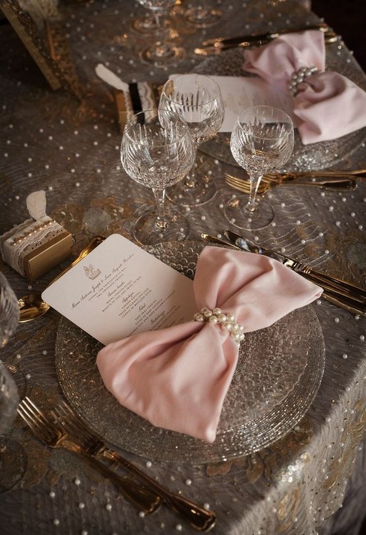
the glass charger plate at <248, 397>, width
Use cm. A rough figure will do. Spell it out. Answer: twenty-nine centimetres
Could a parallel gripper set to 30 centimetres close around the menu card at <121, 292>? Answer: yep
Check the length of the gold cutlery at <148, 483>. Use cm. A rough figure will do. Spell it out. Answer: twenty-one centimetres
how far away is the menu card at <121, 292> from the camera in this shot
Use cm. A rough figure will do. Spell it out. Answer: one hundred two centimetres
